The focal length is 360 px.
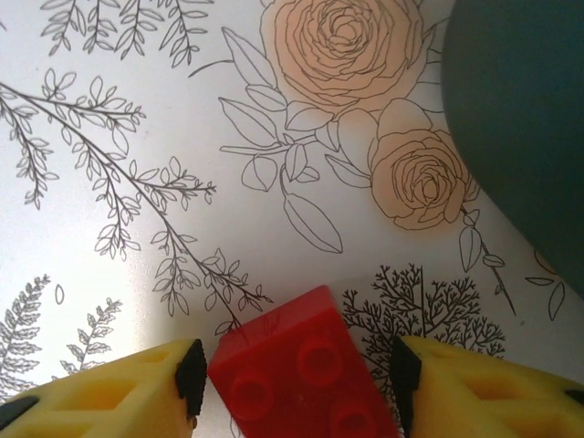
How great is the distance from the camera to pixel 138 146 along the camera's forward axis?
0.091m

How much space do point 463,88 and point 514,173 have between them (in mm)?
25

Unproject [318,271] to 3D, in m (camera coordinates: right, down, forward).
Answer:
(0.006, 0.014, 0.095)

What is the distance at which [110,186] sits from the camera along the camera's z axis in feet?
0.302

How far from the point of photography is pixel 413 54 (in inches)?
3.56

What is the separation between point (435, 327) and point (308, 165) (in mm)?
56

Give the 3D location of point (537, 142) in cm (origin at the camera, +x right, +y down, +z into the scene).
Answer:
(6.1, -1.9, 8.9)

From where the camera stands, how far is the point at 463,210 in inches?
3.70

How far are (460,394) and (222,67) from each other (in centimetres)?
8.9

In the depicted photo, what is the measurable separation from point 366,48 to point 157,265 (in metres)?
0.078

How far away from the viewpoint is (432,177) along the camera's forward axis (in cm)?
9.3

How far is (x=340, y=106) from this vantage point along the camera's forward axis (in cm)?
9.1

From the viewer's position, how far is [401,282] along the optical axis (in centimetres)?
9.5

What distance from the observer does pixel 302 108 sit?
0.091m
